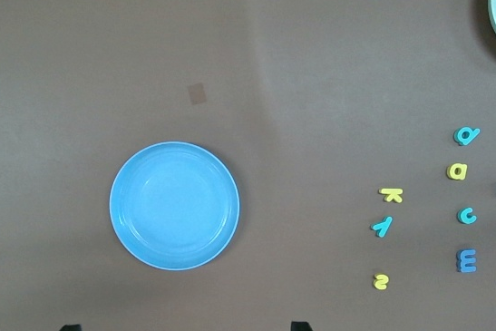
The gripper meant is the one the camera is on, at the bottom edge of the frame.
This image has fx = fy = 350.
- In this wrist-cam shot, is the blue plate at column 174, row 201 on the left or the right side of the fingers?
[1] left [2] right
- [1] left
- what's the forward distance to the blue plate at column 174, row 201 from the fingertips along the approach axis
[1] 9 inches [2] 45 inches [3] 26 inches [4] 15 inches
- [4] 15 inches
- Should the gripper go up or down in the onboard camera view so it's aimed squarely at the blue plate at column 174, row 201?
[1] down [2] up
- [2] up
